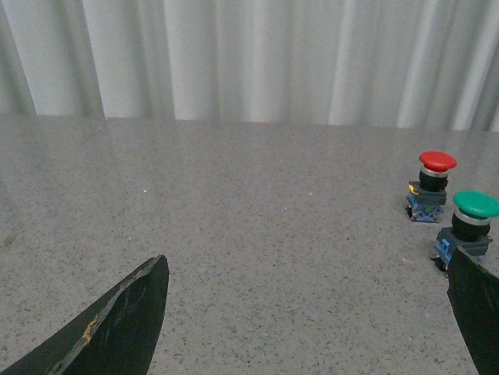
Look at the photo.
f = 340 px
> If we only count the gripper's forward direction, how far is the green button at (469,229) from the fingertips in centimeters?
15.6 centimetres
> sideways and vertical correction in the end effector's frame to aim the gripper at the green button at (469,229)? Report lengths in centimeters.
16.1 centimetres right, 10.2 centimetres down
